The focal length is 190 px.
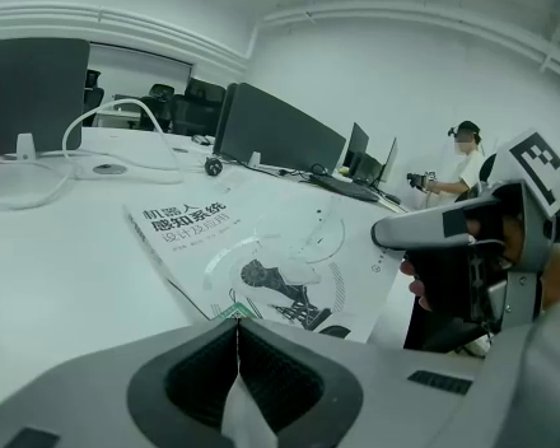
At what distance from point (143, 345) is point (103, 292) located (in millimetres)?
77

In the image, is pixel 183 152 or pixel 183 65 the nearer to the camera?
pixel 183 152

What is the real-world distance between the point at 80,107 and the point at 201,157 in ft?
1.250

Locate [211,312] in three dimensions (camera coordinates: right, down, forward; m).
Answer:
(-0.046, 0.064, 0.123)

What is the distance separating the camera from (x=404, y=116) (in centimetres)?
188.9

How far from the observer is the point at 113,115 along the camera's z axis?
5.346ft

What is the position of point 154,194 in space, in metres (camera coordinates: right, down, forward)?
(-0.189, -0.047, 0.252)

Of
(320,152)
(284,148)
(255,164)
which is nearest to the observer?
(255,164)

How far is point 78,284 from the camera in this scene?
0.291 feet

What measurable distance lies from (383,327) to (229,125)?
58.6cm

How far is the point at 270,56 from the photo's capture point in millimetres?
2668

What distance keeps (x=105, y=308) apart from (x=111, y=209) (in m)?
0.147

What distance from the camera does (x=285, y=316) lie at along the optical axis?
13.4 cm

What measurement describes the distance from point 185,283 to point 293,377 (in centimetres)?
10.9

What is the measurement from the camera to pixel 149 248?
0.152 m

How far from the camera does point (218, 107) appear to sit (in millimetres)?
1251

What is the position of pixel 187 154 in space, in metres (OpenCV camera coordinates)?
(-0.290, -0.228, 0.552)

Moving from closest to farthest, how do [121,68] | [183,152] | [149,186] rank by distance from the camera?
[149,186] → [183,152] → [121,68]

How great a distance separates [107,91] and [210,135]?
2472 mm

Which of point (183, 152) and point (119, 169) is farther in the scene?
point (183, 152)

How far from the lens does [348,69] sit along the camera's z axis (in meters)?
2.108

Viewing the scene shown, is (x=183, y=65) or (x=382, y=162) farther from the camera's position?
(x=183, y=65)

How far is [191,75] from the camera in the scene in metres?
2.610
